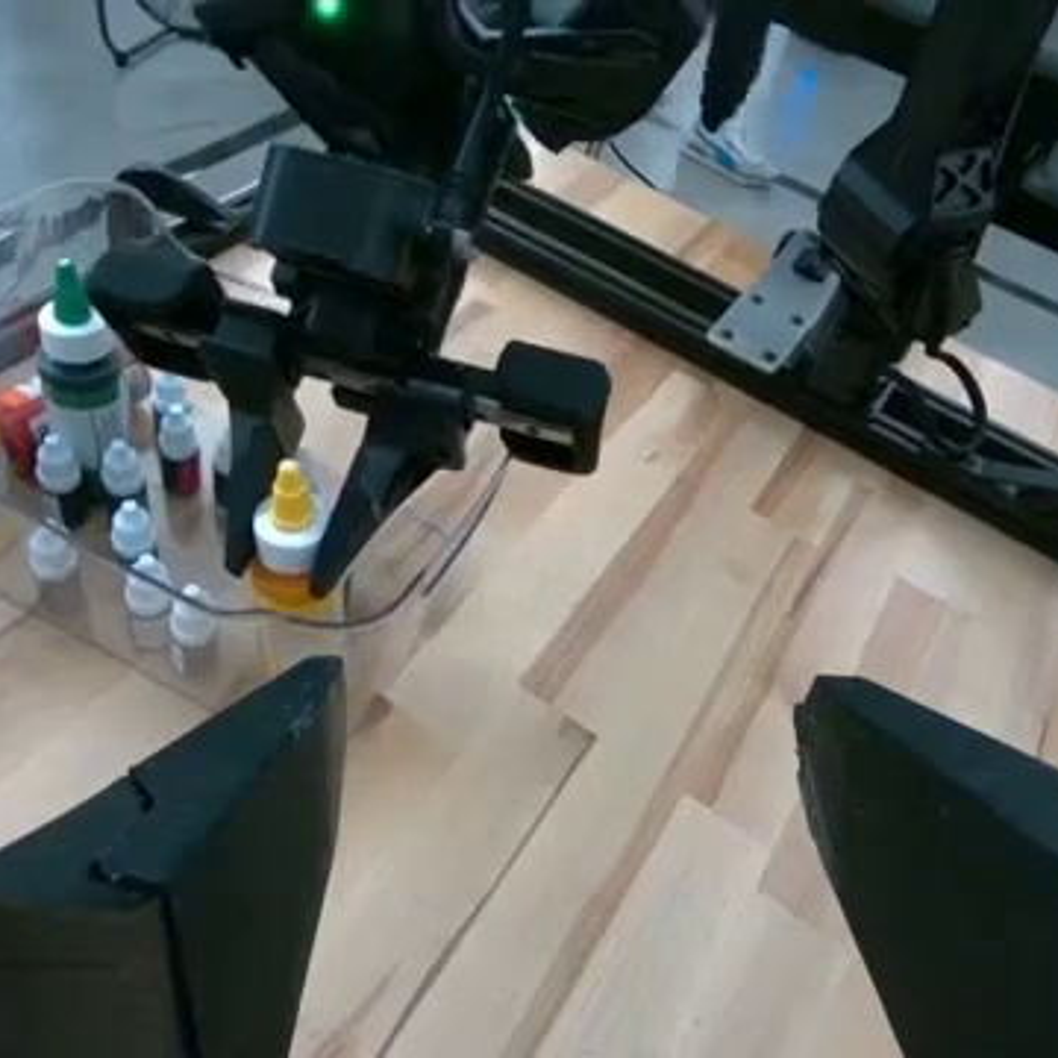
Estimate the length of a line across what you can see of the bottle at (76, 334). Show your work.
Actual size: about 9.2 cm
Endpoints: (67, 259), (93, 469)
Size in the image = sqrt((93 - 67)^2 + (469 - 259)^2) = 212 px
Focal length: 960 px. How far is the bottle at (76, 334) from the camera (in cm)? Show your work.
Depth = focal length * actual size / size in the image = 960 * 9.2 / 212 = 41.7 cm
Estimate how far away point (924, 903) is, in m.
0.080
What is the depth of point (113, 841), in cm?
6.3
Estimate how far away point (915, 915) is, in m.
0.082
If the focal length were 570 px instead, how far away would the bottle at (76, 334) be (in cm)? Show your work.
Depth = focal length * actual size / size in the image = 570 * 9.2 / 212 = 24.7 cm
